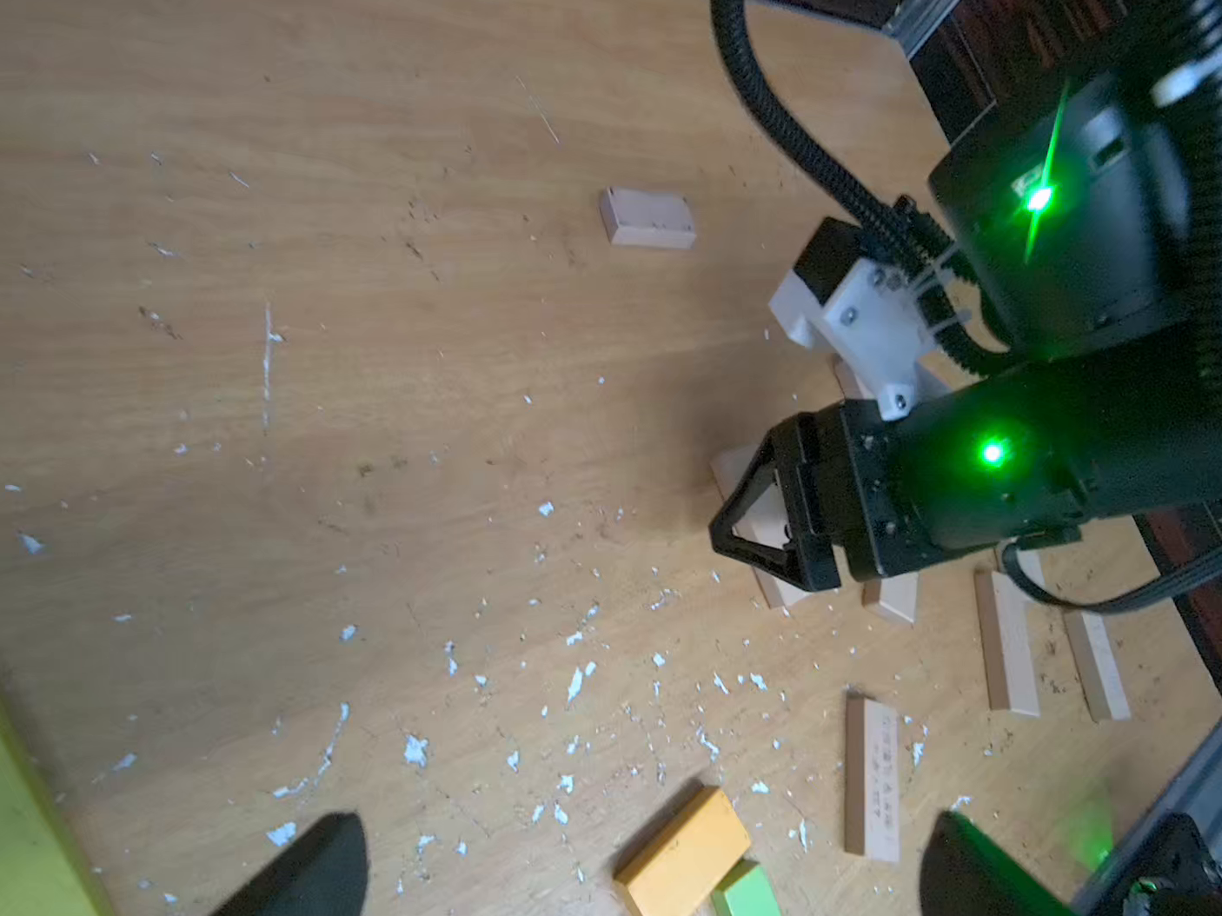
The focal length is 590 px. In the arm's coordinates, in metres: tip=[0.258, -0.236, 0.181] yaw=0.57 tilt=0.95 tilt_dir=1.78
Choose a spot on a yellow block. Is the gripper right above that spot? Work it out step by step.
Yellow block: pixel (665, 884)
Going straight down, the gripper lands at: (442, 803)
Gap right in the image ≈ 0.094 m
Gap up in the image ≈ -0.031 m
Image right, in the arm's axes = (cos(yaw), sin(yaw)) = (cos(0.57), sin(0.57)) = (0.842, 0.540)
Image up, in the arm's axes = (-sin(yaw), cos(yaw)) = (-0.540, 0.842)
Move = gap right · image right + gap up · image up = 0.094 · (0.842, 0.540) + (-0.031) · (-0.540, 0.842) = (0.096, 0.025) m
New position = tip + move = (0.258, -0.236) + (0.096, 0.025) = (0.354, -0.211) m
Distance to move = √(0.096² + 0.025²) = 0.099 m
Lined up (within 0.02 m)? 0.099 ≥ 0.02, so no
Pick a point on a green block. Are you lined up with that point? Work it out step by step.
Green block: pixel (746, 906)
Going straight down, the gripper lands at: (442, 803)
Gap right in the image ≈ 0.137 m
Gap up in the image ≈ -0.042 m
Image right, in the arm's axes = (cos(yaw), sin(yaw)) = (cos(0.57), sin(0.57)) = (0.842, 0.540)
Image up, in the arm's axes = (-sin(yaw), cos(yaw)) = (-0.540, 0.842)
Move = gap right · image right + gap up · image up = 0.137 · (0.842, 0.540) + (-0.042) · (-0.540, 0.842) = (0.138, 0.039) m
New position = tip + move = (0.258, -0.236) + (0.138, 0.039) = (0.396, -0.197) m
Distance to move = √(0.138² + 0.039²) = 0.143 m
Lined up (within 0.02 m)? 0.143 ≥ 0.02, so no
